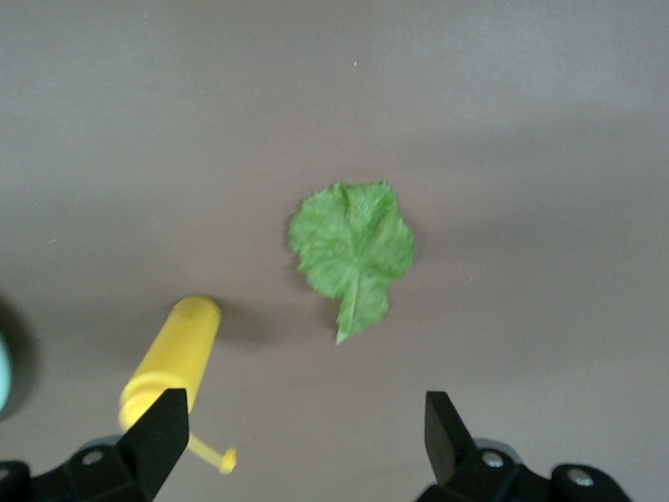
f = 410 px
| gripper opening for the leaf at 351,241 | 10.7 cm |
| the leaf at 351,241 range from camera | 38.9 cm |
